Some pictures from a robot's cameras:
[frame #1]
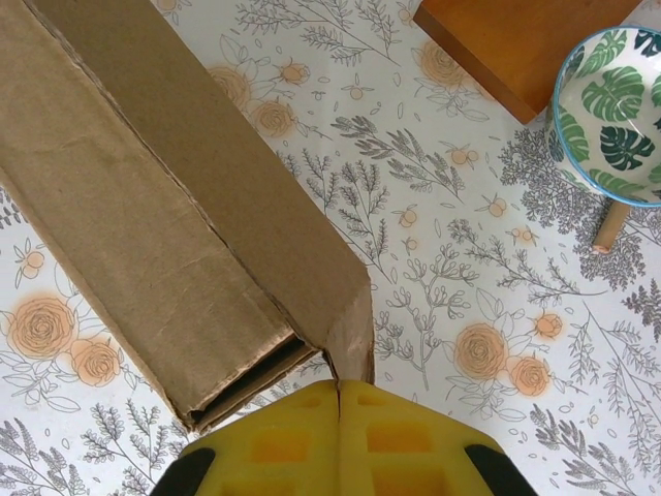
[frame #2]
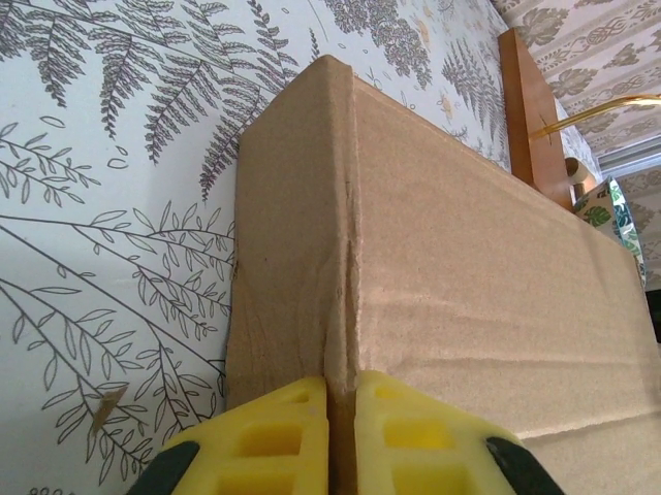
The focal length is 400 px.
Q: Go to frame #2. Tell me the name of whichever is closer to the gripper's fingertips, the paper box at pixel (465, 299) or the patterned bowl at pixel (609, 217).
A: the paper box
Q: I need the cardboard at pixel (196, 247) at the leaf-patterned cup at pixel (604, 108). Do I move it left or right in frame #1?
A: right
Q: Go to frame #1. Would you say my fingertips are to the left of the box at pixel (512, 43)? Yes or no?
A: yes
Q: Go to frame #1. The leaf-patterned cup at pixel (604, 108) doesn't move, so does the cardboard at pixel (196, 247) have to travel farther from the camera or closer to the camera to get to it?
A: farther
